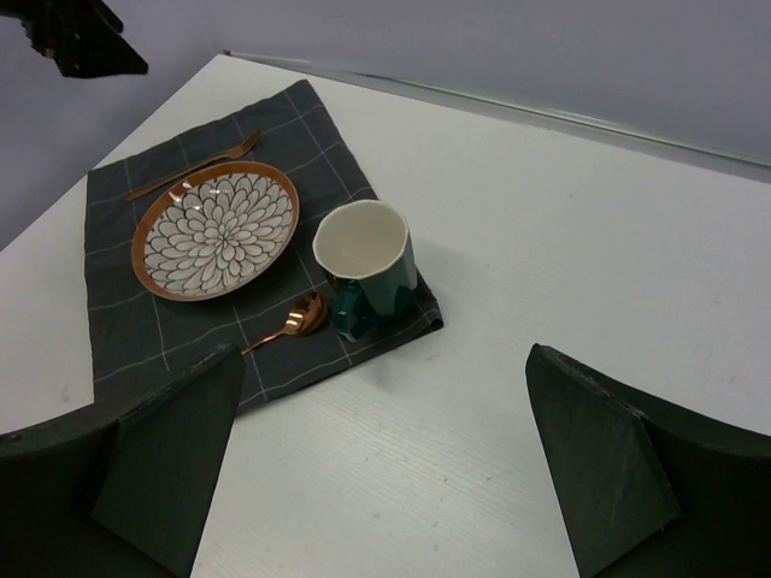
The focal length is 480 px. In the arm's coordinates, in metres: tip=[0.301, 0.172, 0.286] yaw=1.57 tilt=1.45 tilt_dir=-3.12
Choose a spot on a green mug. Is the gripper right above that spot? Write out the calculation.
Green mug: pixel (363, 243)
Spot straight below the gripper: (445, 506)
Error right in the image ≈ -0.051 m
Error up in the image ≈ 0.196 m
Image right, in the arm's axes = (cos(yaw), sin(yaw)) = (cos(1.57), sin(1.57)) = (0.001, 1.000)
Image up, in the arm's axes = (-sin(yaw), cos(yaw)) = (-1.000, 0.001)
Move = error right × image right + error up × image up = -0.051 × (0.001, 1.000) + 0.196 × (-1.000, 0.001) = (-0.196, -0.051) m
New position = tip + move = (0.301, 0.172) + (-0.196, -0.051) = (0.105, 0.121) m
Distance to move = √((-0.196)² + (-0.051)²) = 0.203 m
Lined up (within 0.02 m)? 0.203 ≥ 0.02, so no
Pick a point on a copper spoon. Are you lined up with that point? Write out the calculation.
Copper spoon: pixel (306, 318)
Spot straight below the gripper: (445, 506)
Error right in the image ≈ -0.125 m
Error up in the image ≈ 0.173 m
Image right, in the arm's axes = (cos(yaw), sin(yaw)) = (cos(1.57), sin(1.57)) = (0.001, 1.000)
Image up, in the arm's axes = (-sin(yaw), cos(yaw)) = (-1.000, 0.001)
Move = error right × image right + error up × image up = -0.125 × (0.001, 1.000) + 0.173 × (-1.000, 0.001) = (-0.173, -0.125) m
New position = tip + move = (0.301, 0.172) + (-0.173, -0.125) = (0.128, 0.047) m
Distance to move = √((-0.173)² + (-0.125)²) = 0.213 m
Lined up (within 0.02 m)? 0.213 ≥ 0.02, so no
